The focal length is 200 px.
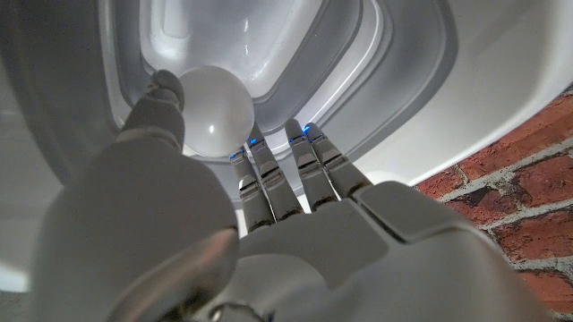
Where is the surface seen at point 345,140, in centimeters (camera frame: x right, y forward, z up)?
(6.5, 20.4, 2.4)

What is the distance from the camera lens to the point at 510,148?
1.134 ft

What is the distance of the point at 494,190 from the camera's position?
36.9cm

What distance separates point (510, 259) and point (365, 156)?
1.319 feet

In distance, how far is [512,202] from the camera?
13.79 inches

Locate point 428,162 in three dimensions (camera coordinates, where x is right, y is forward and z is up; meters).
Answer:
(0.111, 0.151, 0.003)

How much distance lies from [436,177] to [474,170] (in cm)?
6.8

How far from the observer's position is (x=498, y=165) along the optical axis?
361mm

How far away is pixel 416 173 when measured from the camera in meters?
0.160

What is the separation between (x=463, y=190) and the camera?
412 mm

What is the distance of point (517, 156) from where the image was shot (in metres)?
0.339

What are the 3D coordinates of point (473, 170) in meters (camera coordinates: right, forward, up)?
(0.378, 0.394, -0.007)

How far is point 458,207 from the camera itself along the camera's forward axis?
422 mm

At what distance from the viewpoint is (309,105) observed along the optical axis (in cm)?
22.9
